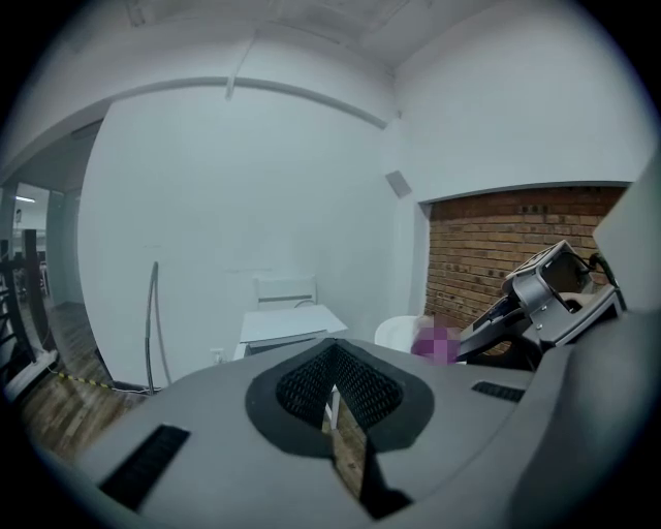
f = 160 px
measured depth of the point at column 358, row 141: 0.996 m.
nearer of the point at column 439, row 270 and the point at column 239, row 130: The point at column 239, row 130.
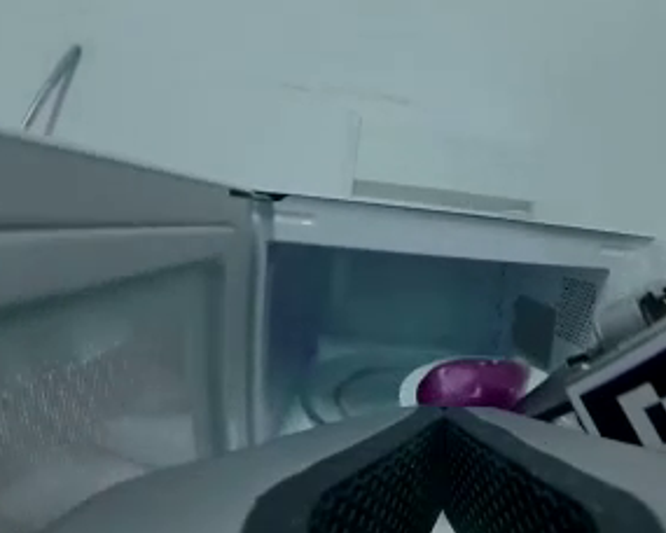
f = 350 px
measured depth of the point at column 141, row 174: 0.123 m.
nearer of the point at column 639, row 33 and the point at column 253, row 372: The point at column 253, row 372.
